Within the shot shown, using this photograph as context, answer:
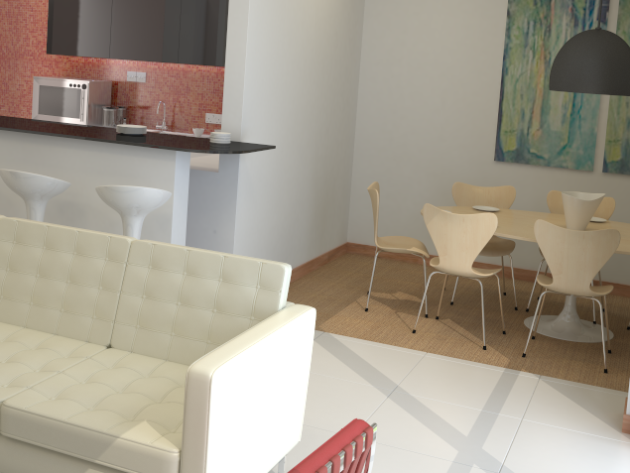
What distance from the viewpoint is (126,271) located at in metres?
4.04

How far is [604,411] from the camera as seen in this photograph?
16.5ft

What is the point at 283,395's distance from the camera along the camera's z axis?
12.0 feet

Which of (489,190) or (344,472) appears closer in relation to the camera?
(344,472)

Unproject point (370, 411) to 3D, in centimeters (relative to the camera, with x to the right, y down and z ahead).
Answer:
(29, 90, 475)

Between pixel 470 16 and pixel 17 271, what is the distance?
197 inches

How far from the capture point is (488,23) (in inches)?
303

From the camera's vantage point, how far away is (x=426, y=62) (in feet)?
26.1

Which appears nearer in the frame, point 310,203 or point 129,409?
point 129,409

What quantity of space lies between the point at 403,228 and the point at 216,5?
2771 mm

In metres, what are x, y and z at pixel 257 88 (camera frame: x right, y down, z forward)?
(-0.41, -1.05, 6.15)

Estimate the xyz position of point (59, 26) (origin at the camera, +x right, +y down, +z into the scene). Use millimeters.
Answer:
(-2691, -2199, 8934)

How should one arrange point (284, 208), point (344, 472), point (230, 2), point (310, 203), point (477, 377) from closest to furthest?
1. point (344, 472)
2. point (477, 377)
3. point (230, 2)
4. point (284, 208)
5. point (310, 203)

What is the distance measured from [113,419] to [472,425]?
2.09m

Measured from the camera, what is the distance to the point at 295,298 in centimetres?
678

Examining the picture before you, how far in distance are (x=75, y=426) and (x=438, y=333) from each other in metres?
3.43

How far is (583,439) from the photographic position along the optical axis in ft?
15.2

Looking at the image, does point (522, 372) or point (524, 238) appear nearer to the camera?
point (522, 372)

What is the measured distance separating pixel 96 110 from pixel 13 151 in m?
3.09

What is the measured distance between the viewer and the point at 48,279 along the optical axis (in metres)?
4.18

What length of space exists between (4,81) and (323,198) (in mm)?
4369

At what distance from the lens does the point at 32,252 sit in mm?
4224

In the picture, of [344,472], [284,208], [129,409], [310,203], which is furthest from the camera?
[310,203]
